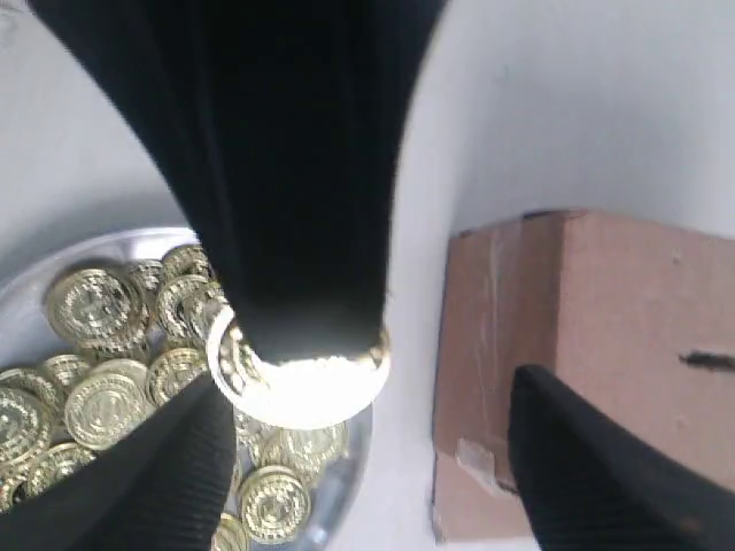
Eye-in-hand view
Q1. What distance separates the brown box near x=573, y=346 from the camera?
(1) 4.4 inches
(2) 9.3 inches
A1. (2)

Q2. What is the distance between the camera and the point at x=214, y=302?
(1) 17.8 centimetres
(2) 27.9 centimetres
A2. (2)

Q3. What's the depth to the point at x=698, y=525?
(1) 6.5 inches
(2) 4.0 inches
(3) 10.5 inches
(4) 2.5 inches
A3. (4)

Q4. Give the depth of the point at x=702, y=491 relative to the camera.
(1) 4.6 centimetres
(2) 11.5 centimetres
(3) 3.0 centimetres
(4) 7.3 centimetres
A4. (4)

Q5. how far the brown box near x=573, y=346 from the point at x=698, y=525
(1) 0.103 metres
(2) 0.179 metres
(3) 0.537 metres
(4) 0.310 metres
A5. (2)

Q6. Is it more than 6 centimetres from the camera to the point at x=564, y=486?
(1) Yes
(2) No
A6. (1)

